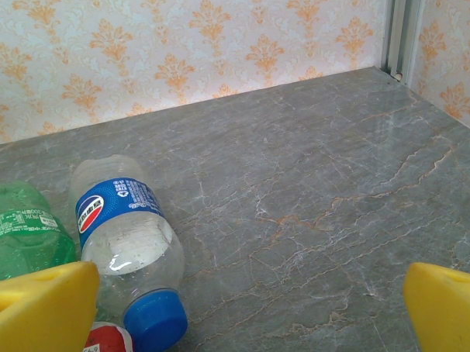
If the rule is 'grab the green bottle at x=35, y=241 unless it is farther from the camera than the orange-patterned wallpaper at x=95, y=51', should the green bottle at x=35, y=241 be grabbed?
Answer:
yes
Suppose someone stood far beyond both objects, looking straight back toward the camera. Which would be farther from them, the green bottle at x=35, y=241 or the orange-patterned wallpaper at x=95, y=51?
Answer:
the green bottle
